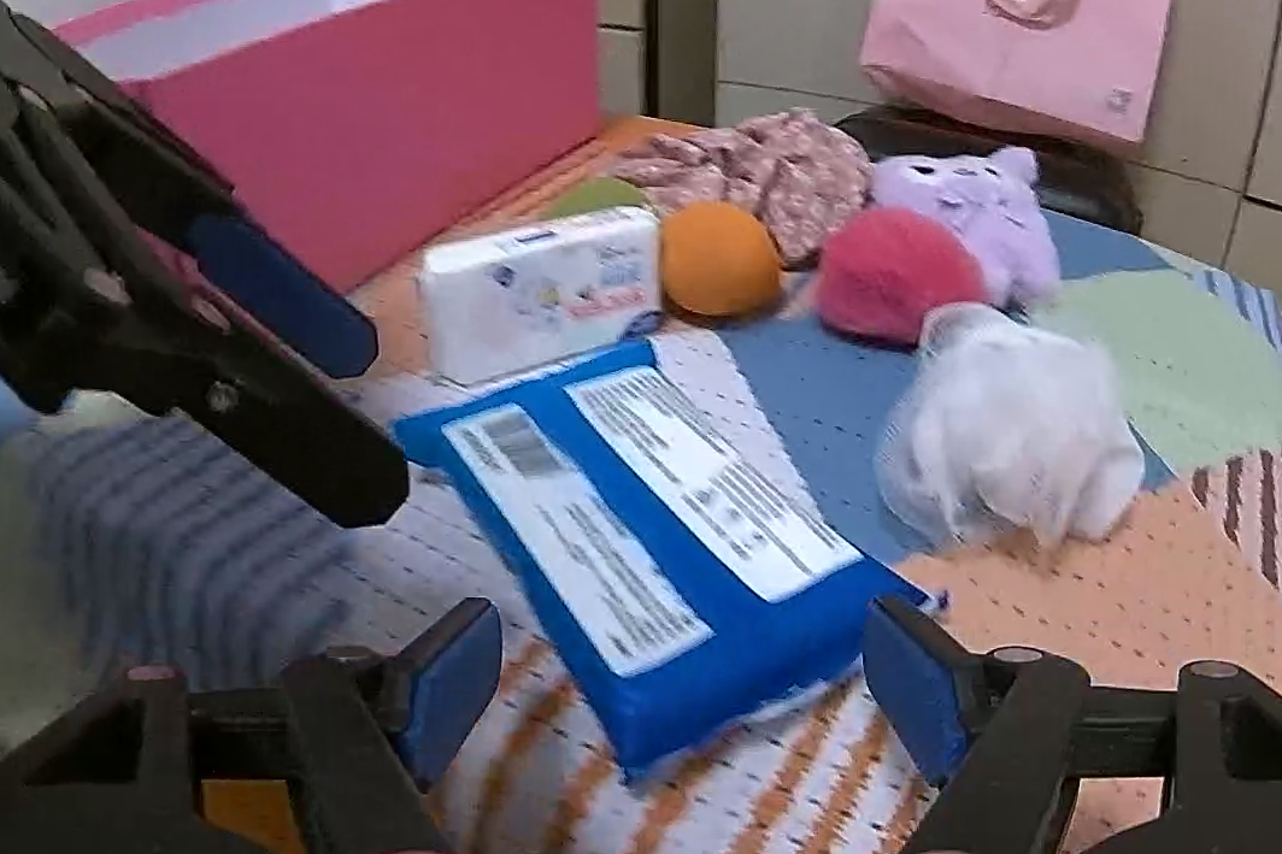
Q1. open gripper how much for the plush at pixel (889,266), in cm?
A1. About 5.8 cm across.

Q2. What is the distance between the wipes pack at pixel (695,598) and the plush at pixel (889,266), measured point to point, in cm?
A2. Somewhere around 14.9 cm.

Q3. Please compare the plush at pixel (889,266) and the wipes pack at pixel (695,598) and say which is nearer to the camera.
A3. The wipes pack is the nearer one.

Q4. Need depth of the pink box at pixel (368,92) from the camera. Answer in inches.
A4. Roughly 12.3 in.

